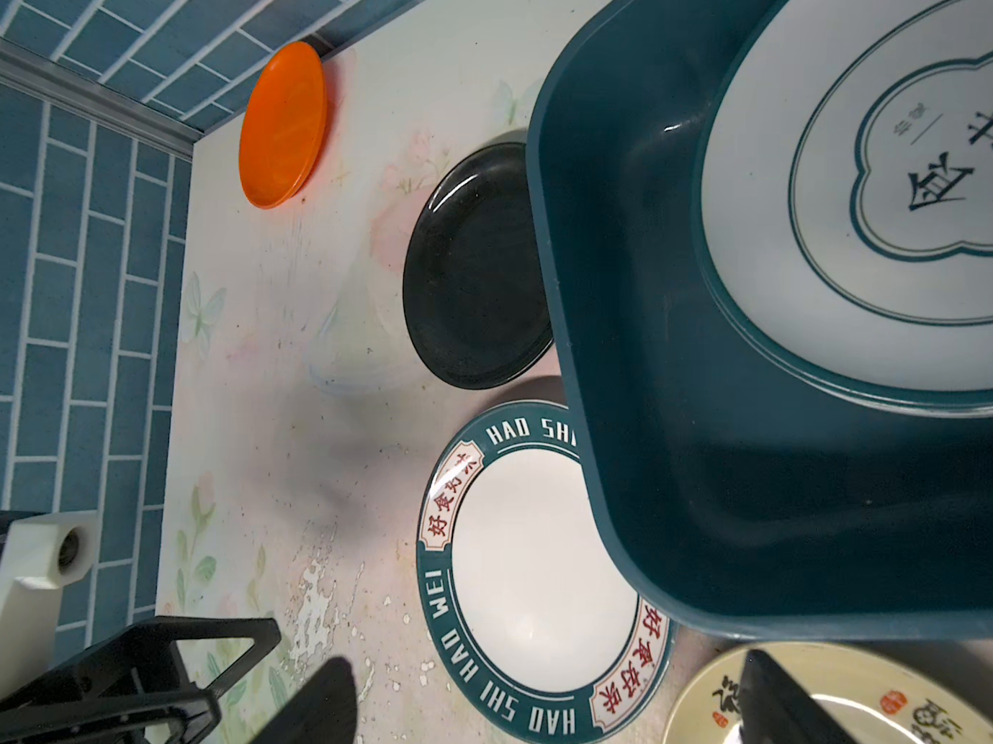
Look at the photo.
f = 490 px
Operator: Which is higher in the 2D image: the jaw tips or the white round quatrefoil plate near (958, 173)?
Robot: the white round quatrefoil plate near (958, 173)
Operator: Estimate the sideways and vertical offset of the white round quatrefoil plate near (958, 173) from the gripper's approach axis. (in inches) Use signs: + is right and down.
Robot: [6.1, -3.1]
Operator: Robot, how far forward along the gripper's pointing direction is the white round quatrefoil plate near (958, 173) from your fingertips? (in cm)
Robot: 12.8
